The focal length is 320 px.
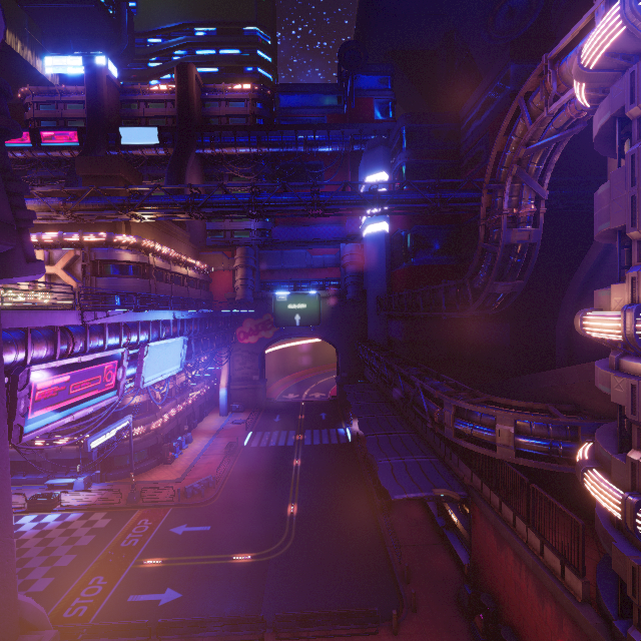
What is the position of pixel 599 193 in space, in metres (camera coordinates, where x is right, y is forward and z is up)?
(8.23, 9.45, 3.74)

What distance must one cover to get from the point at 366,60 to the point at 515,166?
5390cm

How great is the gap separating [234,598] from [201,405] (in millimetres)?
32806

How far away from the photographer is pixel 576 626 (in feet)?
33.2

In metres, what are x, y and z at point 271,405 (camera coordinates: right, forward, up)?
(-8.19, 54.03, -14.27)

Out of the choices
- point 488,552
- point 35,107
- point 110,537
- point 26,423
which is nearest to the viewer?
point 26,423

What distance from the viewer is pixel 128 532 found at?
76.2ft

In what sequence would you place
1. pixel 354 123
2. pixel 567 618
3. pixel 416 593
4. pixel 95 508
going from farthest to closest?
pixel 354 123 → pixel 95 508 → pixel 416 593 → pixel 567 618

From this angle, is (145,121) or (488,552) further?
(145,121)

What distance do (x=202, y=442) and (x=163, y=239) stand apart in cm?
2538

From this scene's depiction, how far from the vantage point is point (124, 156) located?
56.3 meters

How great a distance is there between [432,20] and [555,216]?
186 ft

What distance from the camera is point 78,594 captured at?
18125mm

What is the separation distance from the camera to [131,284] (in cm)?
3086

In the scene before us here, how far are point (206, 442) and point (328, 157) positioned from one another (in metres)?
53.6

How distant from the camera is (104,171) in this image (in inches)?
1212

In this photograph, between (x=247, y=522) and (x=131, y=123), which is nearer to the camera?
(x=247, y=522)

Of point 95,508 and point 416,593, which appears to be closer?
point 416,593

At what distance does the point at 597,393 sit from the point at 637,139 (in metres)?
10.5

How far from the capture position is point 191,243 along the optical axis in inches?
1928

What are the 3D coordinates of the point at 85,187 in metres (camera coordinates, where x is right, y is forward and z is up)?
(-18.62, 25.41, 10.52)

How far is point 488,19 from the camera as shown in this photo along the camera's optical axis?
32.9 m

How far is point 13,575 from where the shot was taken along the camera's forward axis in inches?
429
